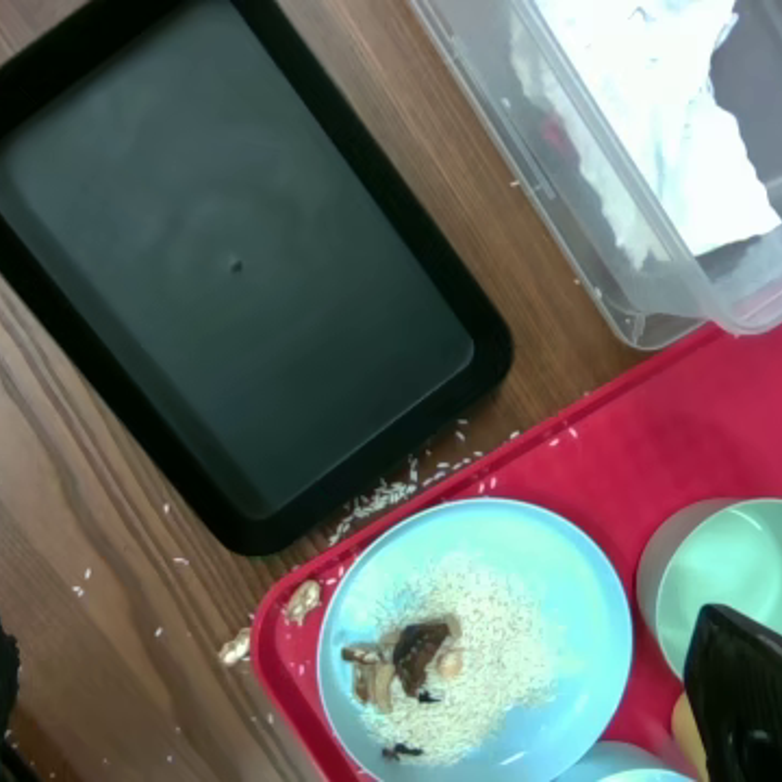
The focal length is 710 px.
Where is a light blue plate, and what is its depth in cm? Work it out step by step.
Location: (526, 541)
Opposite edges: (320, 640), (631, 640)
Size in pixels = 631 − 320 = 311 px
Real size ≈ 18.6 cm
Depth = focal length × real size / size in pixels = 710 × 18.6 / 311 = 42.5 cm
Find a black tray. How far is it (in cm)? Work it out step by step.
Location: (226, 259)
Opposite edges: (73, 358), (370, 139)
Size in pixels = √((370 − 73)² + (358 − 139)²) = 369 px
Real size ≈ 20.7 cm
Depth = focal length × real size / size in pixels = 710 × 20.7 / 369 = 39.8 cm
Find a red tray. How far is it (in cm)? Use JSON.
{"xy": [763, 415], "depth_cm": 43.3}
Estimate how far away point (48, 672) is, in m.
0.408
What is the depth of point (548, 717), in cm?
43.3
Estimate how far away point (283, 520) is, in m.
0.411
